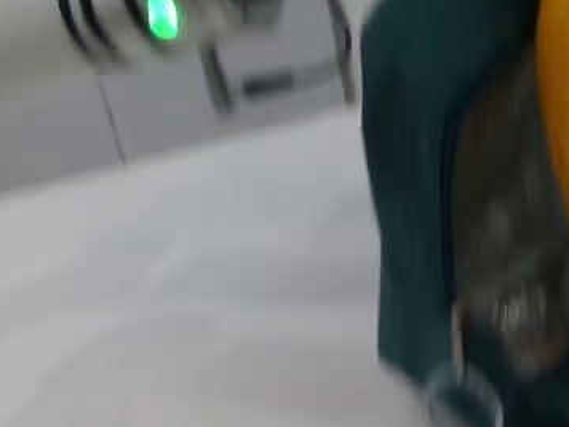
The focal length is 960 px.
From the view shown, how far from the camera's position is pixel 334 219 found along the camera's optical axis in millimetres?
629

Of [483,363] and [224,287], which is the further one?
[224,287]

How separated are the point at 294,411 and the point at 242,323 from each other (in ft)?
0.291

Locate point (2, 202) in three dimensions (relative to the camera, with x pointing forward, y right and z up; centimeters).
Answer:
(74.7, -20.8, 0.9)

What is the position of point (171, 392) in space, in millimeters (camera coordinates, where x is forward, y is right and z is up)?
(482, -53, -86)

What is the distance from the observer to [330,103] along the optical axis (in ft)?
4.499

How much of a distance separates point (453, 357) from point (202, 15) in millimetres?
174

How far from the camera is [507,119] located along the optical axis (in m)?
0.353

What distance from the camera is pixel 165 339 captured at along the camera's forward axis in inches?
20.81

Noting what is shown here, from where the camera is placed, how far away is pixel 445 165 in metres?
0.329

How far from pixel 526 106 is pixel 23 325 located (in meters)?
0.336

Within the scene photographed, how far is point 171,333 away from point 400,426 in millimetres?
155

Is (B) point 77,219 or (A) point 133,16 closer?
(A) point 133,16

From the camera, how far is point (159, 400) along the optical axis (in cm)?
47.8

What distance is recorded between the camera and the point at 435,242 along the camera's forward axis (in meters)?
0.344

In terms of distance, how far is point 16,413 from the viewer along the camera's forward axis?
490 mm

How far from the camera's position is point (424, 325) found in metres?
0.374

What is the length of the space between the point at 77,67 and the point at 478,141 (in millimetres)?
199

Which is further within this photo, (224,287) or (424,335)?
(224,287)

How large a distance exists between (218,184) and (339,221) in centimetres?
12.4

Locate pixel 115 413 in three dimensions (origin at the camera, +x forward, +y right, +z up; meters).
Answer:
(0.474, -0.078, -0.093)
